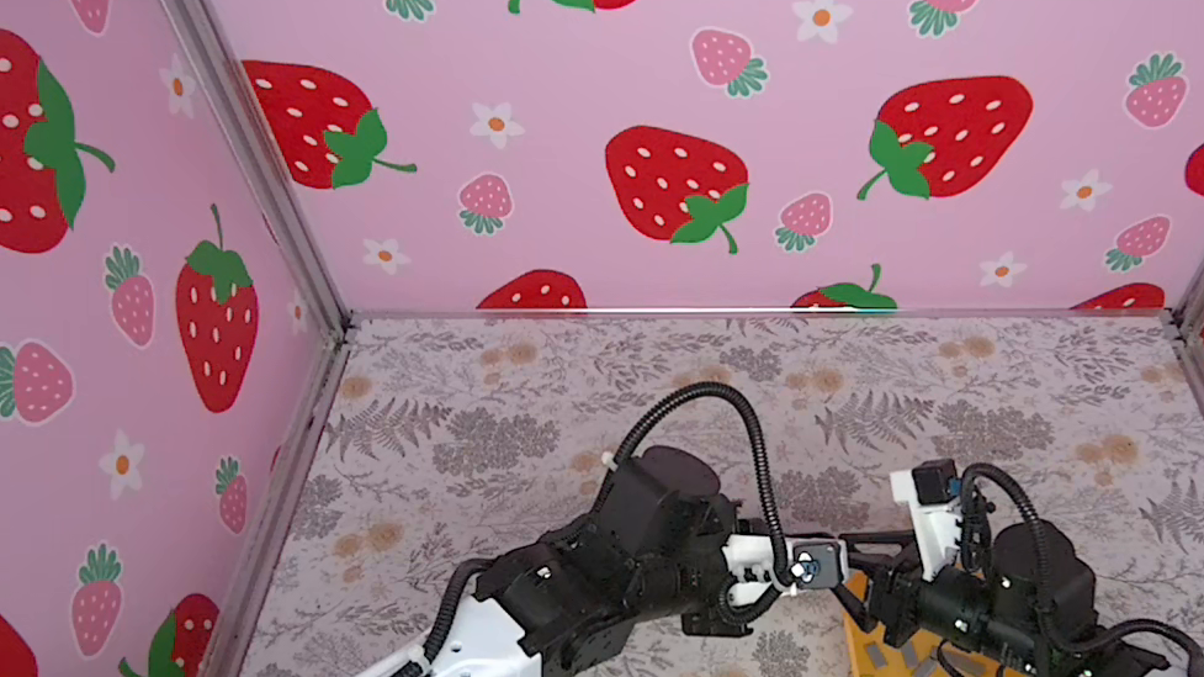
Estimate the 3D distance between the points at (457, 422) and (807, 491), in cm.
44.5
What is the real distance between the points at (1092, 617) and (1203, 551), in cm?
45.0
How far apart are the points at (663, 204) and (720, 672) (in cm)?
57.5
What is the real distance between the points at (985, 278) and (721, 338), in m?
0.373
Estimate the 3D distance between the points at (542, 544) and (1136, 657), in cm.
42.4
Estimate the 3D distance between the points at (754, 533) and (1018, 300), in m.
0.750
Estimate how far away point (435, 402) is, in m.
1.148
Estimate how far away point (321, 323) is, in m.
1.245
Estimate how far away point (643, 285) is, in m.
1.238
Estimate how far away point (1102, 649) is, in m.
0.659
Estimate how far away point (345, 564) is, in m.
1.000
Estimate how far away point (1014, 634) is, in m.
0.683
